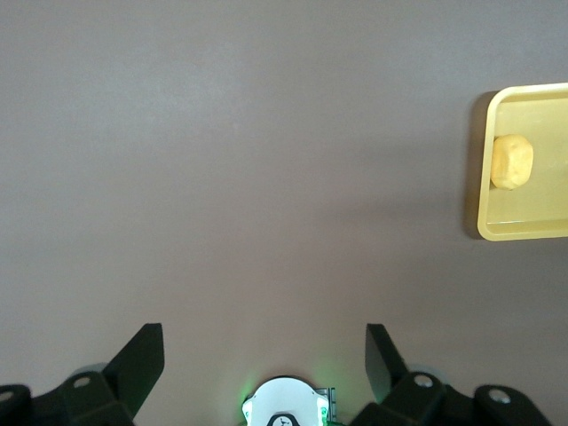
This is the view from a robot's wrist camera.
### What depth would a depth sensor at the camera report for the surface at column 439, row 18 (m)?
0.54 m.

### What is the distance between the camera and the surface at column 195, row 14 (m)?
0.54 m.

### does the camera sit more than 1 m from the surface at column 375, row 322
Reply YES or NO.
NO.

### Give an estimate of the distance between the surface at column 193, row 348 and the surface at column 439, row 18. I need it in m.
0.74 m.

### Need depth of the surface at column 345, row 354 from the camera. I need it in m.
0.70 m.

### How far apart are the surface at column 486, row 318 and the surface at column 195, row 14 in real space, point to point (m)?
0.76 m.

### When you look at this photo, can you tell me which of the two, the surface at column 193, row 348 or the surface at column 398, row 98, is positioned farther away from the camera that took it?
The surface at column 193, row 348.

### Need depth of the surface at column 486, row 318 from the camera. I need it in m.
0.67 m.

